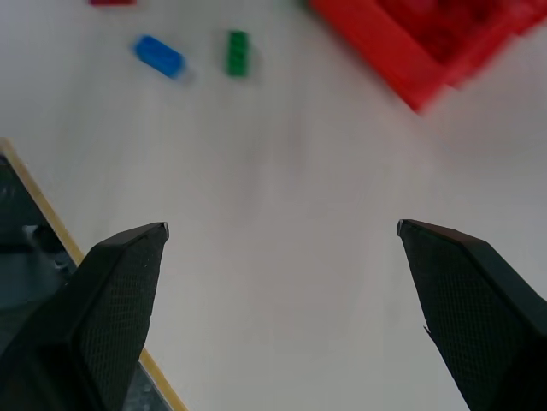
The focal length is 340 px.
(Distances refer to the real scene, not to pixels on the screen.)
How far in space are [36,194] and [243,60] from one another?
0.17m

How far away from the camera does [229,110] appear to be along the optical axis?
243mm

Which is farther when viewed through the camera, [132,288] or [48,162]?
[48,162]

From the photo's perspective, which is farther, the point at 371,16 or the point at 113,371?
the point at 371,16

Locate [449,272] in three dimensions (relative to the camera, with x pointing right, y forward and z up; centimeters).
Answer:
(4.1, 7.6, -1.5)

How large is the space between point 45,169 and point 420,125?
264mm

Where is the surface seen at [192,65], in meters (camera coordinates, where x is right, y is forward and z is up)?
(-0.058, 0.252, 0.106)

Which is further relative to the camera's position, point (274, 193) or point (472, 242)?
point (274, 193)

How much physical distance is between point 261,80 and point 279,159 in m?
0.07

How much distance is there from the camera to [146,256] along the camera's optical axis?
0.284 ft

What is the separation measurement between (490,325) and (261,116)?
0.678ft

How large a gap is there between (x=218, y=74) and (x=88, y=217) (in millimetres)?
137

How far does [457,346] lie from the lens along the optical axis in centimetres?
7.3

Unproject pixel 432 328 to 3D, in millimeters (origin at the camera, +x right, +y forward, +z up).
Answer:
(41, 83, -31)

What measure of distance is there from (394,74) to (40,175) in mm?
243

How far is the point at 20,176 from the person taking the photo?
0.21 meters

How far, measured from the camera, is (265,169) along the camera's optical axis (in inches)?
9.08

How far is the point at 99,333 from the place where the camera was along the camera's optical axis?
6.1 centimetres

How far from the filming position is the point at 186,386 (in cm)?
17.7

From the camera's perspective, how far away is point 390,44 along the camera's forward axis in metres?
0.22

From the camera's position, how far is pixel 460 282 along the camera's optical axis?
72 millimetres
